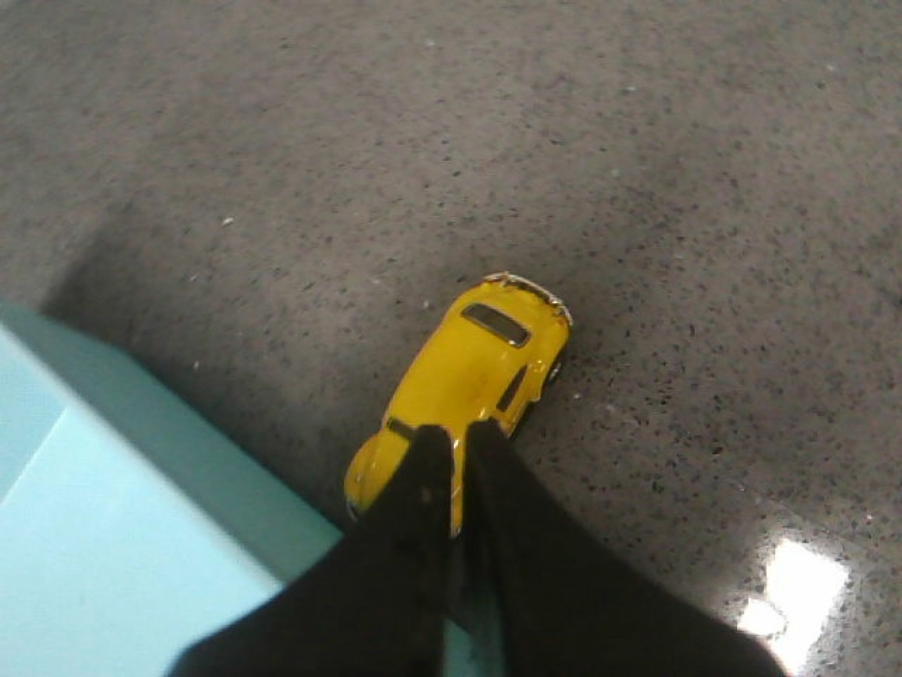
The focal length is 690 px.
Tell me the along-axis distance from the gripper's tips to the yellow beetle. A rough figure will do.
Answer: 12 centimetres forward.
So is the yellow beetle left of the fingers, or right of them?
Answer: Right!
